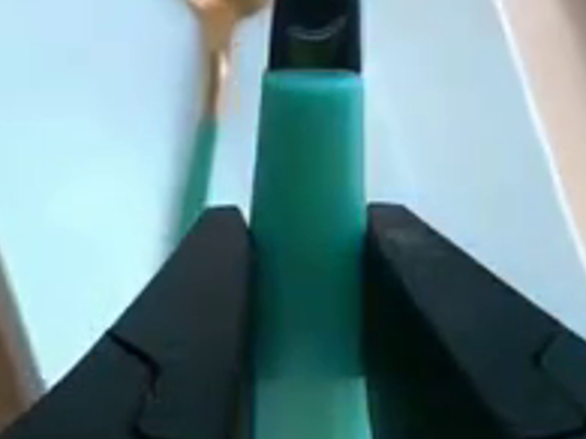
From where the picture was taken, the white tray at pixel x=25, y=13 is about 9.6 in away.
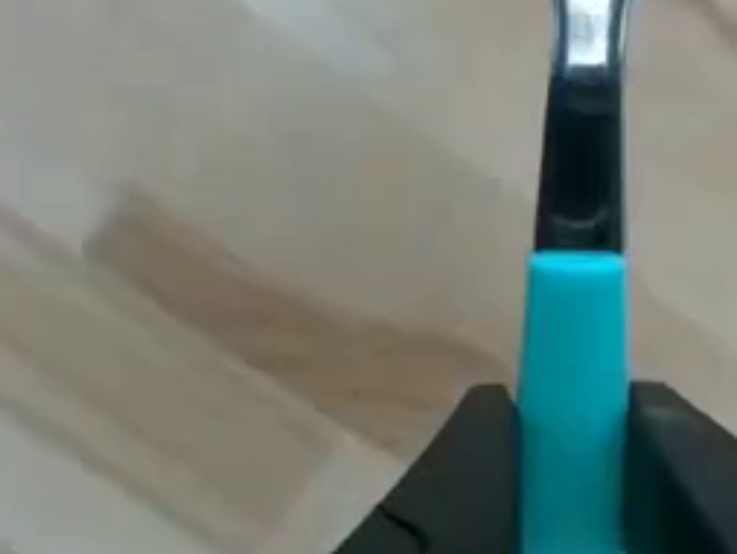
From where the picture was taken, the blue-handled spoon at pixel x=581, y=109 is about 3.9 in away.
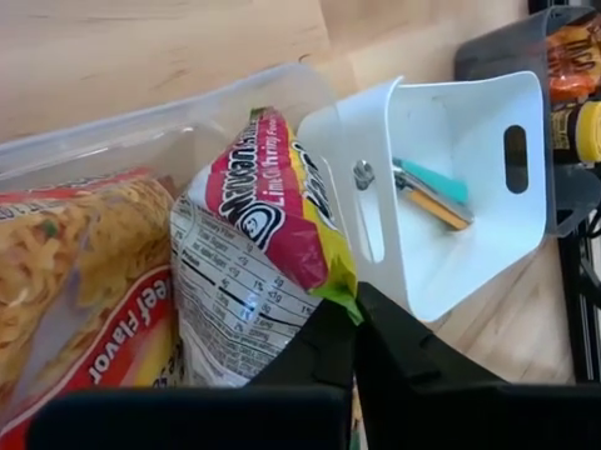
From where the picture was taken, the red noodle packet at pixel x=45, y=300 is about 3.5 in away.
